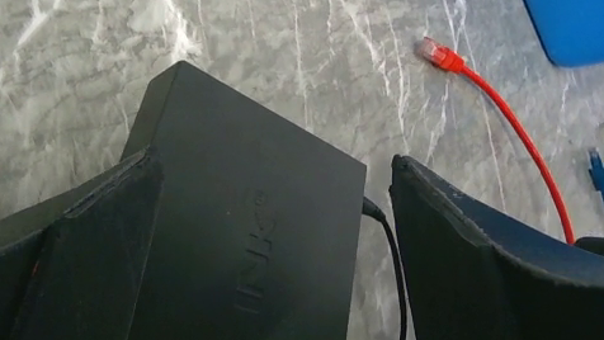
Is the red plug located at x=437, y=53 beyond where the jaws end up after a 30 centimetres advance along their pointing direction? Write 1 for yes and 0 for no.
0

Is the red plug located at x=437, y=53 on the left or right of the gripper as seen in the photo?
The answer is right.

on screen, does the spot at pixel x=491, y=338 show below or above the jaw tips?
The spot at pixel x=491, y=338 appears below the jaw tips in the image.

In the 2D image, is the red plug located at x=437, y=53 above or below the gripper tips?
The red plug located at x=437, y=53 appears above the gripper tips in the 2D image.

